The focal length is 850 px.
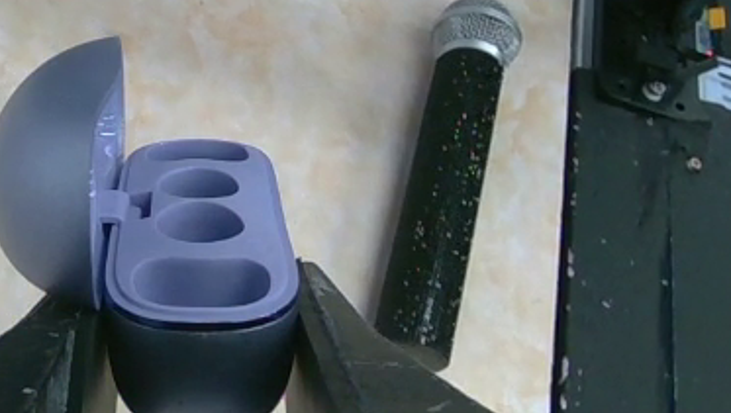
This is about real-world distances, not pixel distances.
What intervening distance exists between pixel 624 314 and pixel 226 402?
0.427 metres

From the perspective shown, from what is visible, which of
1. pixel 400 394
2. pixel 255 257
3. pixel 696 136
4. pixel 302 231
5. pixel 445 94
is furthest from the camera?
pixel 696 136

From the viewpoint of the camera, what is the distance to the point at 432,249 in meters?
0.444

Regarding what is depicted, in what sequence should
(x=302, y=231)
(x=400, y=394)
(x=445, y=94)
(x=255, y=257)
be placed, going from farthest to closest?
1. (x=445, y=94)
2. (x=302, y=231)
3. (x=255, y=257)
4. (x=400, y=394)

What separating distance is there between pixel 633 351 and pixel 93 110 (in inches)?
17.21

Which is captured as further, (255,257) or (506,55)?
(506,55)

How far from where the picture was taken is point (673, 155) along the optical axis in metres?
0.573

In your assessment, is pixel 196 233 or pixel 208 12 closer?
pixel 196 233

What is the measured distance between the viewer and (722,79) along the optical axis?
0.624 meters

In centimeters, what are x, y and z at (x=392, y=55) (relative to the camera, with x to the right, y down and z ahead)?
(1.5, -9.3, 53.4)

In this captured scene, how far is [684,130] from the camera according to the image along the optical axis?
0.585 metres

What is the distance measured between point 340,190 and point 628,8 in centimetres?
26.1

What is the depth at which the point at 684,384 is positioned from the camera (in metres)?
0.499

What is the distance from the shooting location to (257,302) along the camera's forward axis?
117mm

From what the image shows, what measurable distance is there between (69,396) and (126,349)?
14 mm

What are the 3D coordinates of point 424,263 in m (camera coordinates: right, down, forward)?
(0.027, 0.028, 0.439)

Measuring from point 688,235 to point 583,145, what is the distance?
3.12 inches

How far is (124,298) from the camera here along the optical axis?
0.107m

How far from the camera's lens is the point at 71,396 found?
3.80 inches

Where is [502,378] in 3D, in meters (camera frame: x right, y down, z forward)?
(0.068, 0.089, 0.465)

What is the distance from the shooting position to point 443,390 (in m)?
0.094

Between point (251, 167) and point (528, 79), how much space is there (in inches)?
17.56

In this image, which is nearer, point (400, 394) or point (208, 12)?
point (400, 394)
